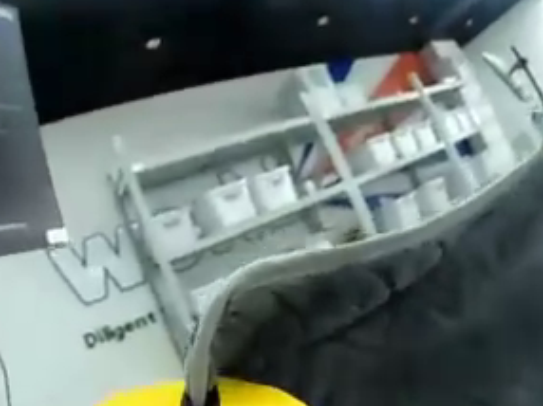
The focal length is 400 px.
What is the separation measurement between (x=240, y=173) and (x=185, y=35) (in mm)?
1182

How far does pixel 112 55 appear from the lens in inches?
99.58

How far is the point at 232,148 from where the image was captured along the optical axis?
2814 millimetres

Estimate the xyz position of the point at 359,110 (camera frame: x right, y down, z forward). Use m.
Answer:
(0.767, -0.768, 3.318)

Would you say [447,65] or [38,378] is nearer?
[38,378]

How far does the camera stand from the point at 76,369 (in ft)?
7.43

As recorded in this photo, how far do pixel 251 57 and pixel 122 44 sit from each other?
1296mm

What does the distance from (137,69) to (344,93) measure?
1.72 m

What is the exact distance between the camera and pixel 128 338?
8.248 ft

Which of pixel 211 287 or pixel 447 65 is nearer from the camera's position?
pixel 211 287

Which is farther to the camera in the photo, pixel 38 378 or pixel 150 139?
pixel 150 139

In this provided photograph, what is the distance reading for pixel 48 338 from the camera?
2229mm

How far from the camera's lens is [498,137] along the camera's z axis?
486.9 centimetres

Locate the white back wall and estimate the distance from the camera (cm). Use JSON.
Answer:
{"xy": [33, 317], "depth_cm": 222.1}

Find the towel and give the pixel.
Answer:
[469,355]

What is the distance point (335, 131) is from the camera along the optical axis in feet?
11.87

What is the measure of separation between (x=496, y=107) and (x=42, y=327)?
20.922 ft

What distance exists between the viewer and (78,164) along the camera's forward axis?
2.71 metres

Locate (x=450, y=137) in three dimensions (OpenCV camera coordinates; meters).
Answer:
(1.867, -0.650, 3.823)
